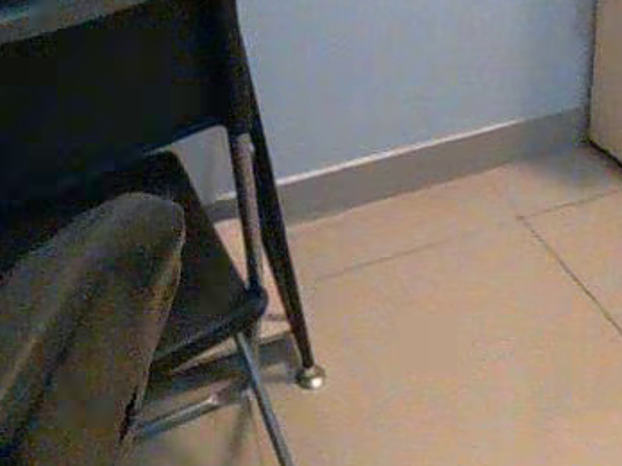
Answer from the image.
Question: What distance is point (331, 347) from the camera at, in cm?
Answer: 109.6 centimeters

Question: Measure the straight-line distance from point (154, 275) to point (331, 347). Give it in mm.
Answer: 1021 millimeters

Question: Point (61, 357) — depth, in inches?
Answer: 2.7 inches

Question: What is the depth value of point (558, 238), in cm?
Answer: 119.5 centimeters

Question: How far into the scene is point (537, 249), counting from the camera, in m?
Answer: 1.185 meters

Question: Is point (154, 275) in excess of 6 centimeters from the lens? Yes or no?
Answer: yes

